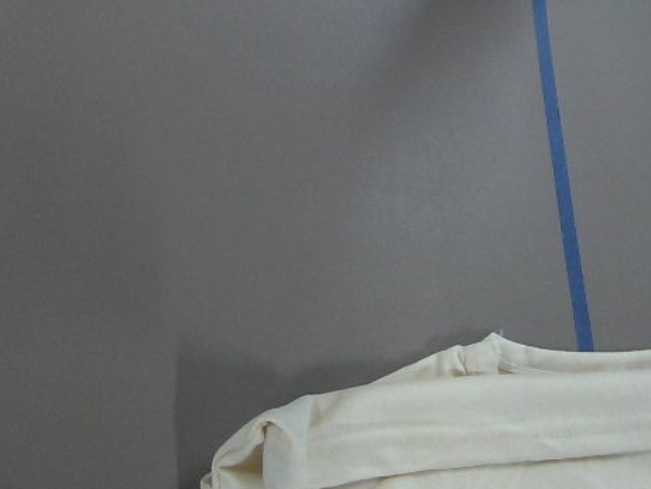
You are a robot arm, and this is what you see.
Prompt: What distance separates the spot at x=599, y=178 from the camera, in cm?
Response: 39.2 centimeters

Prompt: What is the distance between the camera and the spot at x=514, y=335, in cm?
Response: 34.8 centimeters

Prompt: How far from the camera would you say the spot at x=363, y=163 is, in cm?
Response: 35.0 centimeters

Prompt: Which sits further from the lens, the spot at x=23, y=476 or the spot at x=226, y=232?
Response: the spot at x=226, y=232

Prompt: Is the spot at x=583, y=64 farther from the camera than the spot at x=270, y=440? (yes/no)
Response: yes

